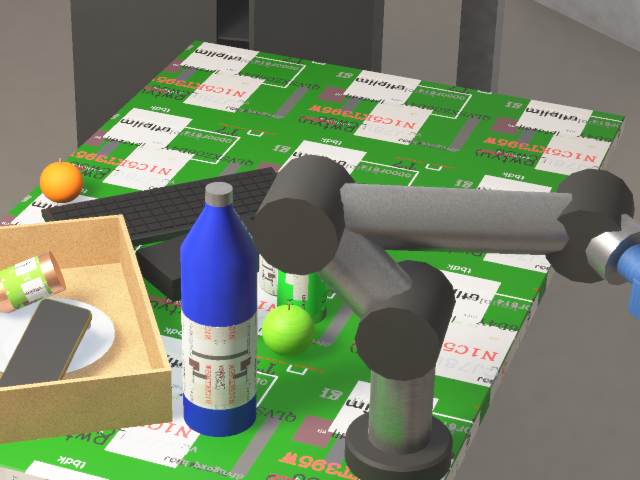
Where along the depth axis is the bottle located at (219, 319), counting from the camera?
Close to 1.97 meters.
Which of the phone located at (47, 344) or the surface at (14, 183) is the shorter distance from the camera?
The phone located at (47, 344).
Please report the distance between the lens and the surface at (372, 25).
It's 3.22 meters away.
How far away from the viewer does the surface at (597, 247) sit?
Estimated at 1.94 meters.
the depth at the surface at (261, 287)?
About 2.34 meters from the camera.
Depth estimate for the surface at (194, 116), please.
I'd estimate 2.79 meters.
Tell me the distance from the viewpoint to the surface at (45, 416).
It's about 2.03 meters away.
